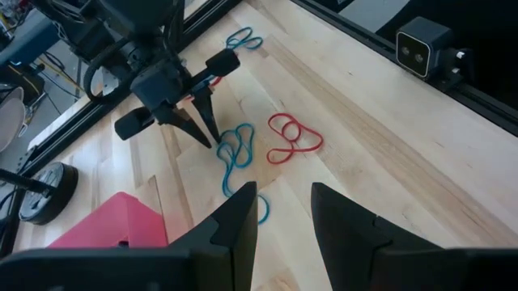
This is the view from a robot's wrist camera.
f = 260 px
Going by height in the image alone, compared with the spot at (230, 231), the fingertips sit higher.
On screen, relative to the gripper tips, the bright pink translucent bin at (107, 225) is lower.
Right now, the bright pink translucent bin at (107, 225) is 34 centimeters from the gripper tips.
